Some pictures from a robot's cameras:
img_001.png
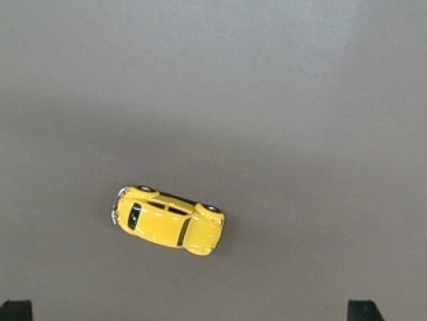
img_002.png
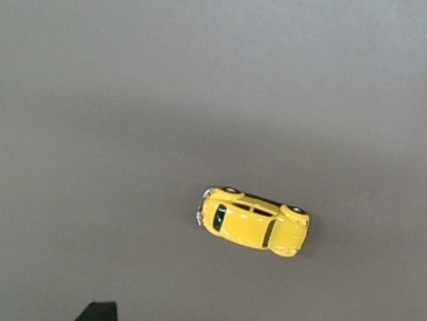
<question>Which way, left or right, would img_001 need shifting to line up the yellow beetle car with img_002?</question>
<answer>right</answer>
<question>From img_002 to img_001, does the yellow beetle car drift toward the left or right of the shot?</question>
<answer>left</answer>
